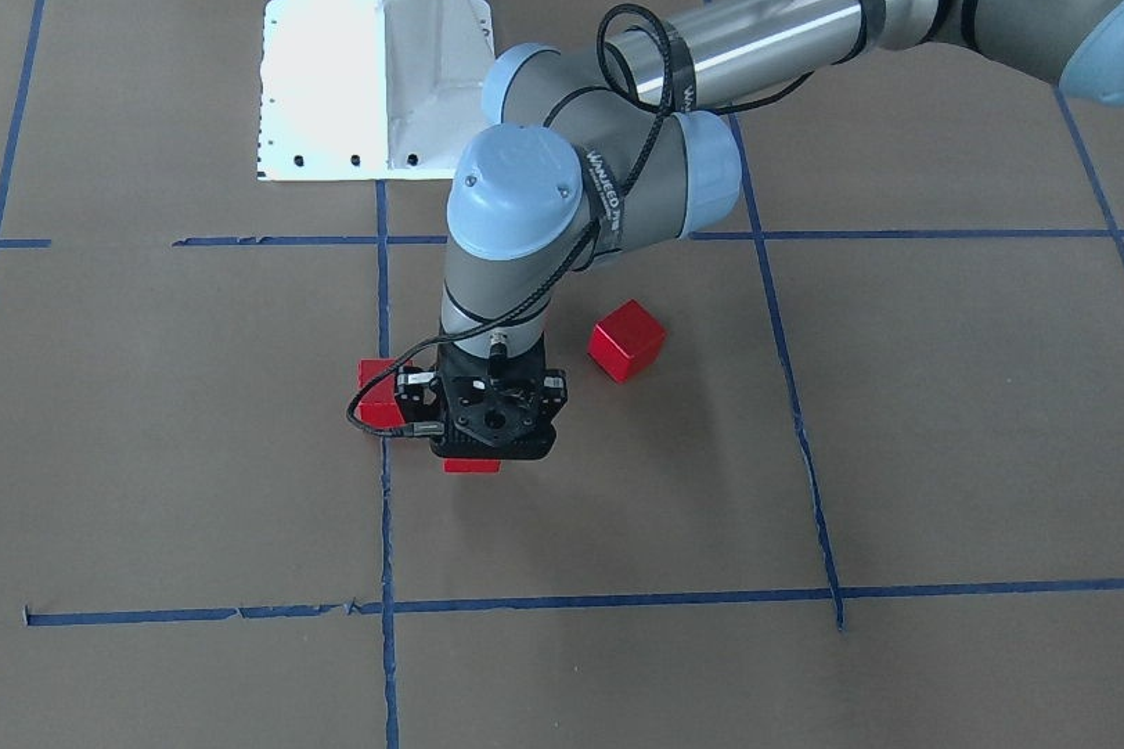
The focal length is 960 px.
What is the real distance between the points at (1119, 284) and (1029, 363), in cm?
15.8
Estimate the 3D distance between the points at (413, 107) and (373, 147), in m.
0.070
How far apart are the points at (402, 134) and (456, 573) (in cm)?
49.5
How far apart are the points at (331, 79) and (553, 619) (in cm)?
63.6
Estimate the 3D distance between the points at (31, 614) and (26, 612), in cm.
0.4
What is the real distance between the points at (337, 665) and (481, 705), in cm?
12.7
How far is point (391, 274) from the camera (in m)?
0.973
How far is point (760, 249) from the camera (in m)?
1.014
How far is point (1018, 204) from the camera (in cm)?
105.7
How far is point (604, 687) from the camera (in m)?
0.813
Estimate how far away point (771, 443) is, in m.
0.918
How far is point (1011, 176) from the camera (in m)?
1.071
